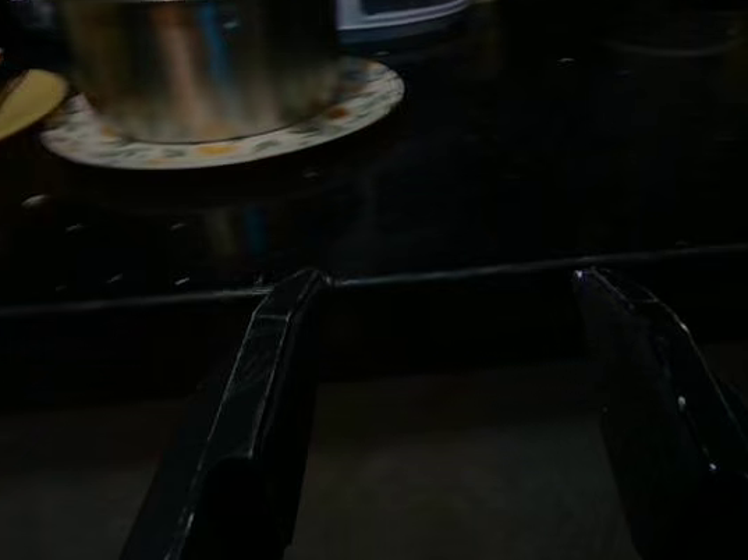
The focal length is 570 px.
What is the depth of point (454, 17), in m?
0.538
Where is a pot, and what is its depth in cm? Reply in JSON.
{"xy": [192, 50], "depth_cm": 25.9}
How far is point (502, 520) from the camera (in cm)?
30.7
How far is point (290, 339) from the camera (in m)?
0.079
